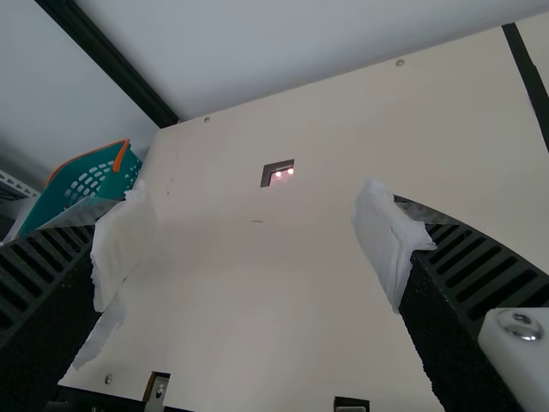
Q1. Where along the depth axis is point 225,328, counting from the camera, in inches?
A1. Roughly 19.1in from the viewpoint.

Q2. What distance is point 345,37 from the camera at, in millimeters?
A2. Estimated at 636mm.

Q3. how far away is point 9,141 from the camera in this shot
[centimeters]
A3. Approximately 108.6cm.

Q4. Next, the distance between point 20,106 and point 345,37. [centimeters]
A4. It's about 90.4cm.

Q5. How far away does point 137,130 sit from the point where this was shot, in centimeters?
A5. Estimated at 95.1cm.

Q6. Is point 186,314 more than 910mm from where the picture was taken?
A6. nope

